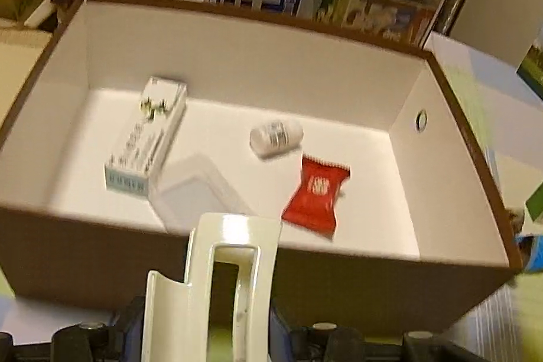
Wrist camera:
**Which side should I shove the brown box at (422, 244) from, right or left, so it slides out of the frame across the closer side edge?**
Left.

**Would cropping away the left half of the photo leave the part of the brown box at (422, 244) in it?**
Yes.

